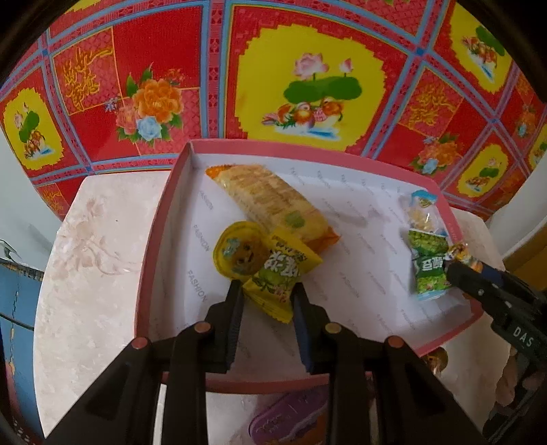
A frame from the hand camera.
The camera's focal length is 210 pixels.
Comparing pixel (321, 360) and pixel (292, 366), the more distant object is pixel (292, 366).
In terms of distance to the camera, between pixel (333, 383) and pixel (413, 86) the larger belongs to pixel (413, 86).
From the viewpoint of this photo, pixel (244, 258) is 12 cm away.
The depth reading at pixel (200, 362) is 6 cm.
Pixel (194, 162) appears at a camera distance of 17 cm.
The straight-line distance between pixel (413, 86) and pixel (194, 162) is 20 cm.
